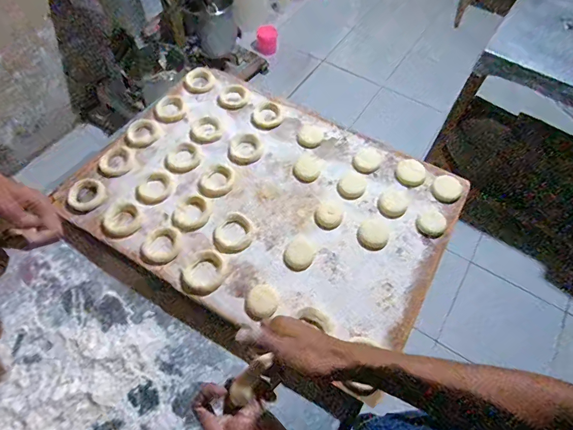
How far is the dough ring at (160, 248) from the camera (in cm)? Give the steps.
Edges: (140, 247), (180, 247)
True size ≈ 6.2 cm
Size in pixels = 180 - 140 = 40 px
Focal length ≈ 380 px
Depth = focal length * true size / size in pixels = 380 * 6.2 / 40 = 58.9 cm
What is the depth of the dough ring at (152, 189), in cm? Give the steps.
Edges: (135, 188), (174, 188)
True size ≈ 6.5 cm
Size in pixels = 174 - 135 = 39 px
Depth = focal length * true size / size in pixels = 380 * 6.5 / 39 = 63.3 cm
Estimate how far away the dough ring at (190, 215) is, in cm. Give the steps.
Edges: (172, 213), (210, 213)
True size ≈ 6.2 cm
Size in pixels = 210 - 172 = 38 px
Depth = focal length * true size / size in pixels = 380 * 6.2 / 38 = 62.0 cm
